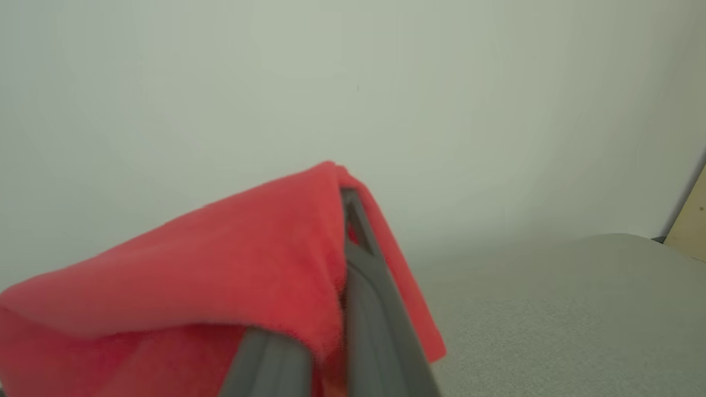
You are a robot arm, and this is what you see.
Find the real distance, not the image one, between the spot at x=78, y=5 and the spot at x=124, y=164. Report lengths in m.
0.235
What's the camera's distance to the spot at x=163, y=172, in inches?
23.8
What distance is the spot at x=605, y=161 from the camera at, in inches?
40.7
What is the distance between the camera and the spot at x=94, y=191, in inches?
22.2
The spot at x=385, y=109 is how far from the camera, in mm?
753
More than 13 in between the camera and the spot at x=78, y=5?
Yes.
